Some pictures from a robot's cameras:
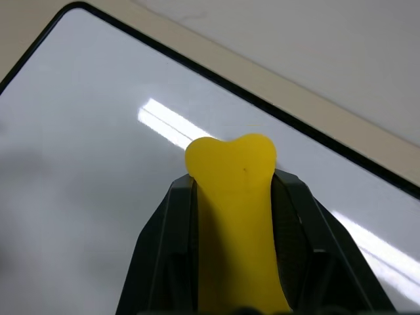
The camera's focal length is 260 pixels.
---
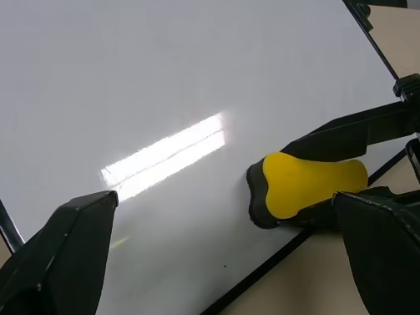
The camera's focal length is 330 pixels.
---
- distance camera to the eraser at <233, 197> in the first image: 0.086 meters.
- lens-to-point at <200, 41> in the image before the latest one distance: 0.132 meters.
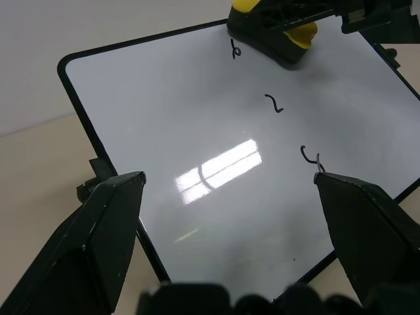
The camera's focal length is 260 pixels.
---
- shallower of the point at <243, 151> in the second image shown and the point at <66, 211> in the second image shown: The point at <66, 211> in the second image shown.
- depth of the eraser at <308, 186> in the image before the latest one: 0.164 meters.
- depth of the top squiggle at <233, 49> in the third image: 0.204 meters.
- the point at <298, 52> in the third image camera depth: 0.202 meters.
